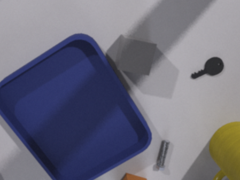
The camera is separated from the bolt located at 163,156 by 416 millimeters.
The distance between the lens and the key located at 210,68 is 390 millimeters.
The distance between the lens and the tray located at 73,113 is 388 millimeters.
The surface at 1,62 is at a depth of 359 millimeters.
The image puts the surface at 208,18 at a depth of 373 millimeters.
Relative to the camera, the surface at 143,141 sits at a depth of 402 millimeters.
